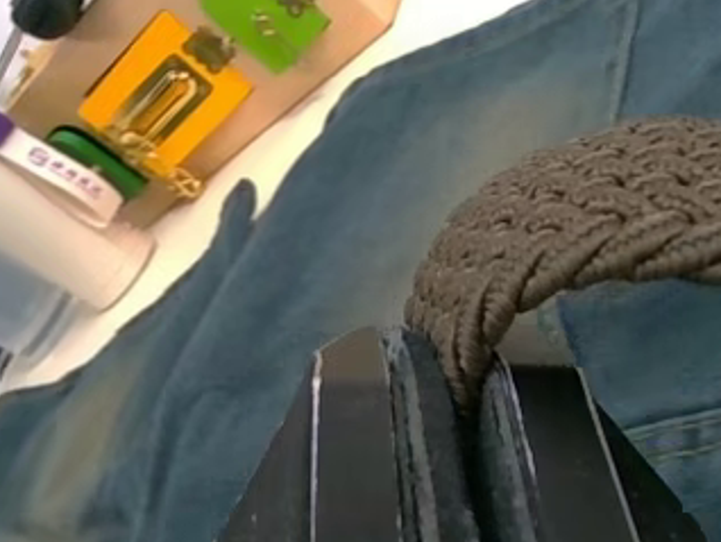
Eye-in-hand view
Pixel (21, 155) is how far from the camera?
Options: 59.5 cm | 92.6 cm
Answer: 59.5 cm
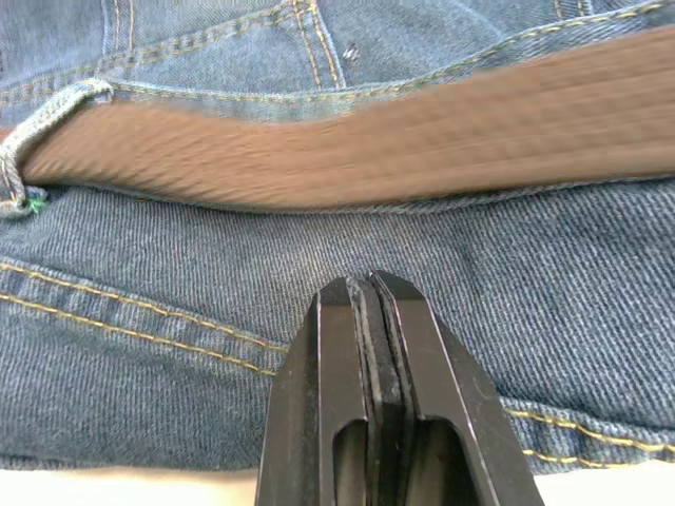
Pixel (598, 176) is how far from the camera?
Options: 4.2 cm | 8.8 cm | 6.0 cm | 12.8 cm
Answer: 8.8 cm
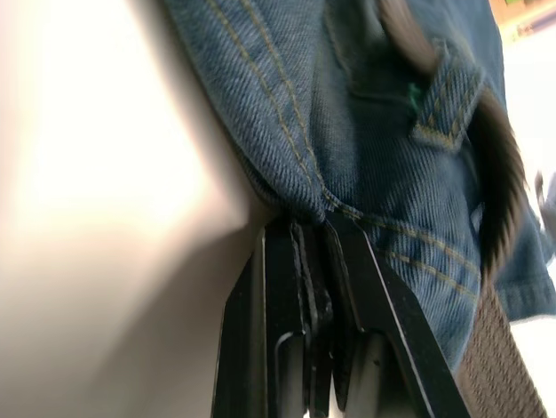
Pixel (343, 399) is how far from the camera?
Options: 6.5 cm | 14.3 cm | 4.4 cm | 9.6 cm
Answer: 6.5 cm
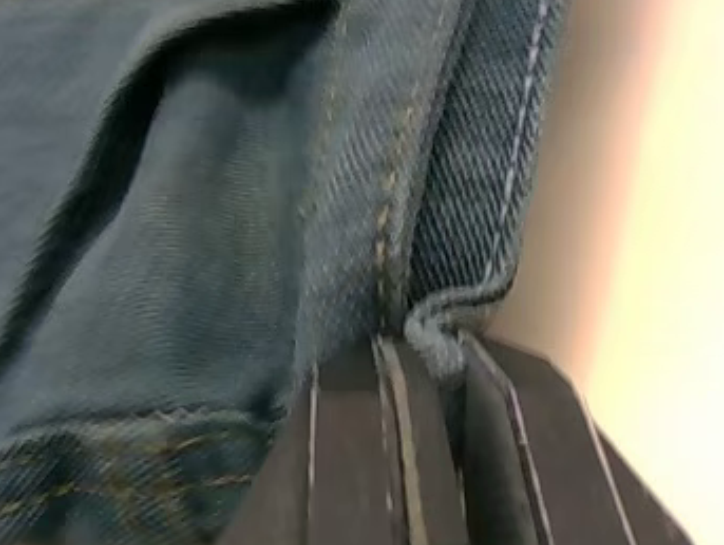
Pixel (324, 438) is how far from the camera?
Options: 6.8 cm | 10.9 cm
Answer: 6.8 cm
